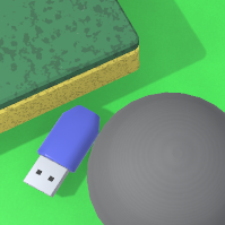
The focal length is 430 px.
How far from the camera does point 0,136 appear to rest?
0.614 ft

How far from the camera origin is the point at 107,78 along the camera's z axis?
0.186 meters

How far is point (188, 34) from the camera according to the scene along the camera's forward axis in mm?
199

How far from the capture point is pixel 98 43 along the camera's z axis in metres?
0.170

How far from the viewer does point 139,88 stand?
0.626 feet

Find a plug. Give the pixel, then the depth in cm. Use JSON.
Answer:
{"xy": [64, 149], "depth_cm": 17.3}

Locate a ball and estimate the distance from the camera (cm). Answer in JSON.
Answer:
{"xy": [170, 175], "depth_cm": 12.0}
